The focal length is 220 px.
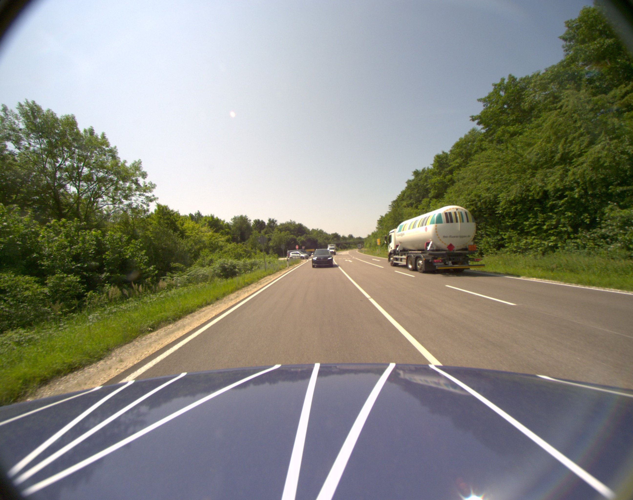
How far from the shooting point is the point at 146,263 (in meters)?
11.3

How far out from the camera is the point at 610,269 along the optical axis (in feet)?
29.6

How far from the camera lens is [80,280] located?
8516 millimetres

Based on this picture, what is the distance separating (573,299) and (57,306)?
15.8 metres

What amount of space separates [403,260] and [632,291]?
9.56 m

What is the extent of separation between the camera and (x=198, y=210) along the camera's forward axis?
214 feet

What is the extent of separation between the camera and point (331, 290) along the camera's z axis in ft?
30.3

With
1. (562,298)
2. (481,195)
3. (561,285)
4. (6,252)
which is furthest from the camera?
(481,195)

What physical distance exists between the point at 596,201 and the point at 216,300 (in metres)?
19.2

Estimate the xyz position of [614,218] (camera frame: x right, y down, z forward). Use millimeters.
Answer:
(13799, -1568, 10334)

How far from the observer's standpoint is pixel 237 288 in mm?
10352

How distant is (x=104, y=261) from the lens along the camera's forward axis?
901 cm

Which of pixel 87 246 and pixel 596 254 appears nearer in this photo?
pixel 87 246

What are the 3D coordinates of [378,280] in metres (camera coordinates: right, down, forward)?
(3.15, 1.44, 11.61)

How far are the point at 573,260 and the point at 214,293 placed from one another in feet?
55.3

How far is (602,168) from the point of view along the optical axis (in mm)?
11111

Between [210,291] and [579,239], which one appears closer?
[210,291]

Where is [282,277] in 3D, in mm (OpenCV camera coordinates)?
(-2278, 1590, 14288)

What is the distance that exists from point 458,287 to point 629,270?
6.31m

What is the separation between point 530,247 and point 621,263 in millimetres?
6513

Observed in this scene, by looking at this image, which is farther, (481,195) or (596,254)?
(481,195)

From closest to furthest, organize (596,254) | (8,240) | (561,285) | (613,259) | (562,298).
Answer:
(562,298), (8,240), (561,285), (613,259), (596,254)

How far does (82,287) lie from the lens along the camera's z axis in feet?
27.4
